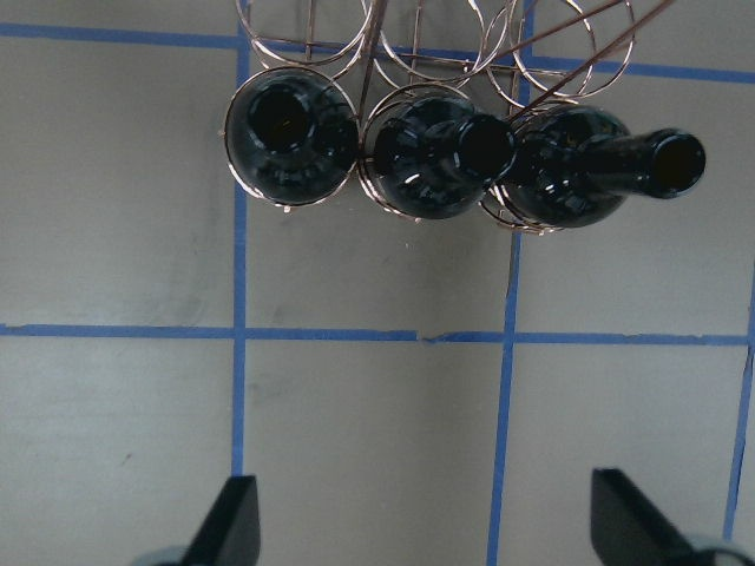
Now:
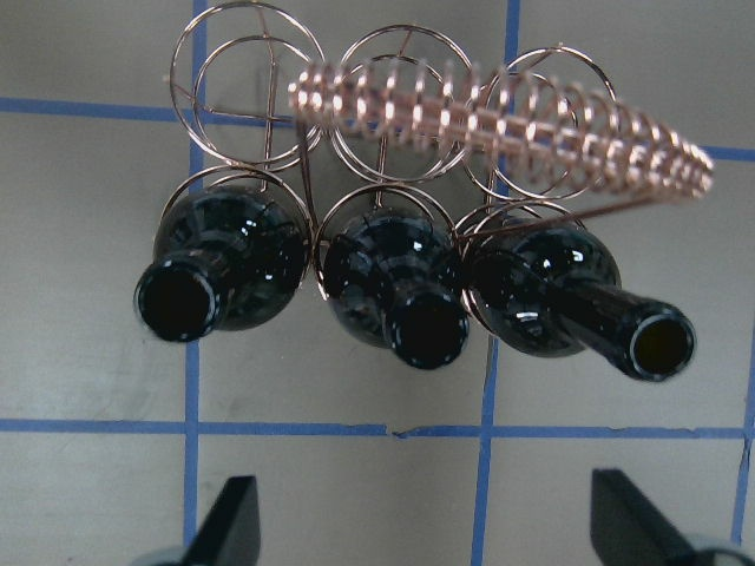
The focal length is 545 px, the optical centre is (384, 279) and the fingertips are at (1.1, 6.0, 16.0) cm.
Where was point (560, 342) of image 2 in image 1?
[588, 202]
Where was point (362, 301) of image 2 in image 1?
[414, 169]
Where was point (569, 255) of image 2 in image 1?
[590, 125]
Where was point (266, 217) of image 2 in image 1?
[327, 97]
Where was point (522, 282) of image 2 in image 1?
[550, 156]
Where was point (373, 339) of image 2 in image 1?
[420, 208]
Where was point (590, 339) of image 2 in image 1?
[615, 181]
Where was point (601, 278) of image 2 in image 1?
[617, 136]
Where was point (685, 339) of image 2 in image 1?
[697, 154]
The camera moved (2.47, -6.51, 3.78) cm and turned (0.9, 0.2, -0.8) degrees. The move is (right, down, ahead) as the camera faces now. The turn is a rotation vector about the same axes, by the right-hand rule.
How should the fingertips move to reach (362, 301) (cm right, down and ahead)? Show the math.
In image 1: (414, 169)
Lens distortion: small
Corrected for the turn = (414, 169) rotated by (-0.9, -0.2, 0.8) degrees = (413, 178)
Shift in y = 178 - 301 = -123 px
Pixels from centre = 178 - 279 = -101 px
Depth = (focal length * move down - pixels from centre * move ahead) / shift = (545 * (-6.51) - (-101) * 3.78) / (-123) = (-3547.95 - (-381.78)) / (-123) = -3166.17 / (-123) = 25.7 cm
Right of the camera = (x - centre x) * depth / focal length = (362 - 384) * 25.7 / 545 = -1.0 cm
Down from the camera = (y - centre y) * depth / focal length = (301 - 279) * 25.7 / 545 = 1.0 cm
Offset = (right, down, depth) - fingertips = (-1.0, 1.0, 25.7) - (1.1, 6.0, 16.0) = (-2.1, -5.0, 9.7) cm
Between the fingers? no
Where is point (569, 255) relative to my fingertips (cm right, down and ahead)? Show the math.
In image 1: (590, 125)
Lens distortion: small
Corrected for the turn = (590, 125) rotated by (-0.9, -0.2, 0.8) degrees = (589, 137)
Shift in y = 137 - 255 = -118 px
Pixels from centre = 137 - 279 = -142 px
Depth = (focal length * move down - pixels from centre * move ahead) / shift = (545 * (-6.51) - (-142) * 3.78) / (-118) = (-3547.95 - (-536.76)) / (-118) = -3011.19 / (-118) = 25.5 cm
Right of the camera = (x - centre x) * depth / focal length = (569 - 384) * 25.5 / 545 = 8.7 cm
Down from the camera = (y - centre y) * depth / focal length = (255 - 279) * 25.5 / 545 = -1.1 cm
Offset = (right, down, depth) - fingertips = (8.7, -1.1, 25.5) - (1.1, 6.0, 16.0) = (7.6, -7.1, 9.5) cm
Between the fingers? no
